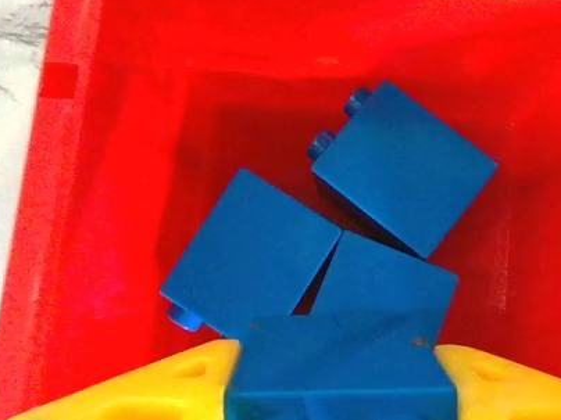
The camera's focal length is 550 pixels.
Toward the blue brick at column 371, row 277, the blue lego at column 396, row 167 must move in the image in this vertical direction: down.
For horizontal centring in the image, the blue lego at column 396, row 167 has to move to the left.
